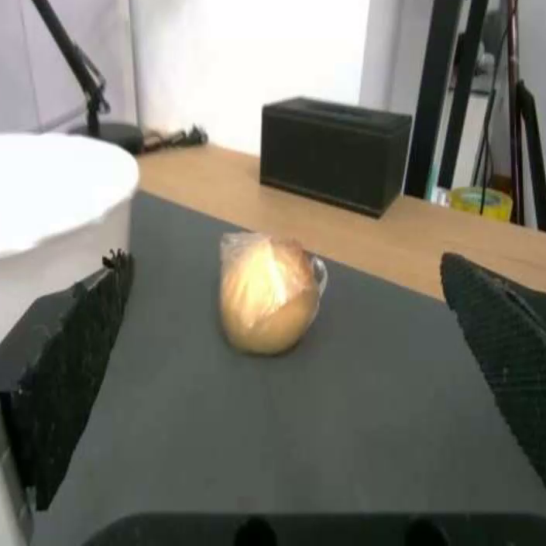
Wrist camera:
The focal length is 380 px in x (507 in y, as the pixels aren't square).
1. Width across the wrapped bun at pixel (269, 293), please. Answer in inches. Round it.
3
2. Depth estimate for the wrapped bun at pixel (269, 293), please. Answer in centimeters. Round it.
28
